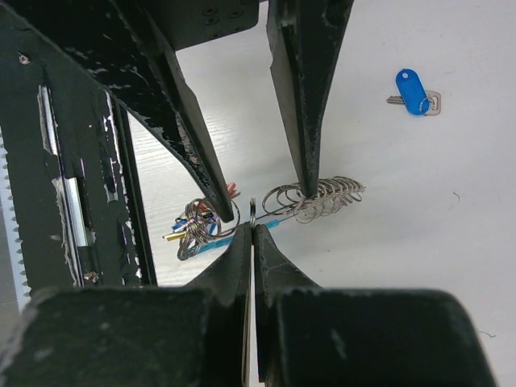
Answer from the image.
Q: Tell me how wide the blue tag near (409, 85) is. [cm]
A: 2.2 cm
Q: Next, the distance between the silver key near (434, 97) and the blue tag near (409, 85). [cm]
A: 2.9 cm
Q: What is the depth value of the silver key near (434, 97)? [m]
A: 0.310 m
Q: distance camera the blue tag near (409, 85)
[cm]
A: 30.8 cm
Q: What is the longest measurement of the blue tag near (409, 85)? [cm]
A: 4.9 cm
